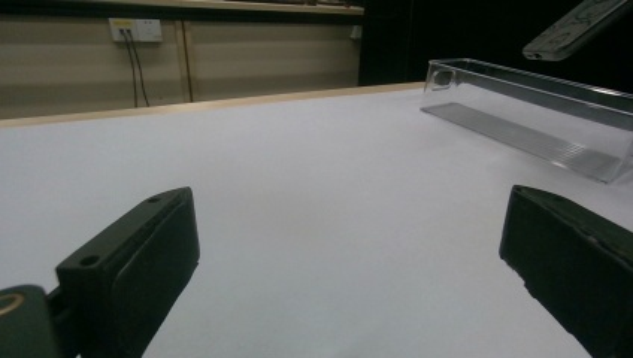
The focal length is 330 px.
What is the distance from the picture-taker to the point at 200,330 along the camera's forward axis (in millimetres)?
163

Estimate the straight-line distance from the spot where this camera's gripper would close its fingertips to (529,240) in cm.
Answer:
5.6

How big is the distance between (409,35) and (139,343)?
5.207 ft

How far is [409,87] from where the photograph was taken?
0.691 meters

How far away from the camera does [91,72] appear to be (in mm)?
1206

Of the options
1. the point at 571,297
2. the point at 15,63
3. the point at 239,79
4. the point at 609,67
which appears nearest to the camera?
the point at 571,297

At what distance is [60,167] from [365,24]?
1.304m

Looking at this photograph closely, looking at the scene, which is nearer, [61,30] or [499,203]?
[499,203]

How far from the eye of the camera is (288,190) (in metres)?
0.278

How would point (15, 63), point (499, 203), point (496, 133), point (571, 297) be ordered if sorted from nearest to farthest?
point (571, 297) → point (499, 203) → point (496, 133) → point (15, 63)

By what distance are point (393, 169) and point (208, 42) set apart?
1.335 m

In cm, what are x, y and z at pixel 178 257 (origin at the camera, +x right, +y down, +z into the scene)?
(-3.4, 1.9, 7.9)

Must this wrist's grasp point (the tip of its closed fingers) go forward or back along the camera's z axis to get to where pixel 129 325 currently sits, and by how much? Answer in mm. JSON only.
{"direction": "back", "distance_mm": 52}

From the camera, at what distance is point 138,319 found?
6.5 centimetres

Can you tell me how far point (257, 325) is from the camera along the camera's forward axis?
0.550 feet

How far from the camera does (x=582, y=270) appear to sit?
0.060 meters

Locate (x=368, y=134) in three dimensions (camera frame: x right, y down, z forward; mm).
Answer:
(63, -55, 399)

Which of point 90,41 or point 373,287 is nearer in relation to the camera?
point 373,287

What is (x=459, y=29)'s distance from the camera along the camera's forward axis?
1.224 meters

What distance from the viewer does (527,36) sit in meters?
1.016

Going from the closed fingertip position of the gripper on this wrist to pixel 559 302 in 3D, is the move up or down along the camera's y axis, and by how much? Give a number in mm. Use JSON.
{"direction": "down", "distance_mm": 18}

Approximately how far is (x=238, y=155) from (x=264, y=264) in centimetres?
14.9

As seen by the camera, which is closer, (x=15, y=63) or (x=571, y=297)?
(x=571, y=297)

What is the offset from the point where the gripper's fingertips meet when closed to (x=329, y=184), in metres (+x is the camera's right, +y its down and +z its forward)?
(0.002, -0.003, 0.178)

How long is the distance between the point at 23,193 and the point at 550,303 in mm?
325

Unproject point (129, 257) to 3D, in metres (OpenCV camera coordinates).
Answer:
(-0.036, 0.015, 0.062)

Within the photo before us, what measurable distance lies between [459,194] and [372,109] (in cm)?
22.4
